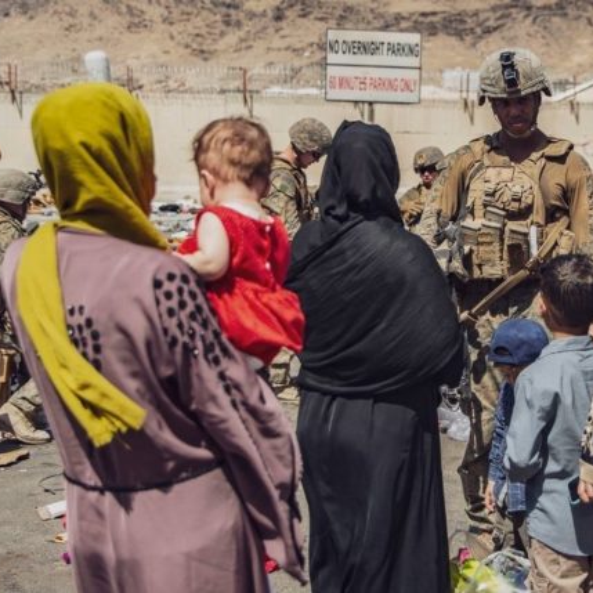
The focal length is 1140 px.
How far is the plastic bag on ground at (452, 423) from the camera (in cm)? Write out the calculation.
Endpoints: (443, 399), (465, 442)
Physical span ≈ 32.4 cm
Apparent span = √((465 − 443)² + (442 − 399)²) = 48 px
Depth = focal length × physical span / apparent span = 1140 × 32.4 / 48 = 769.5 cm
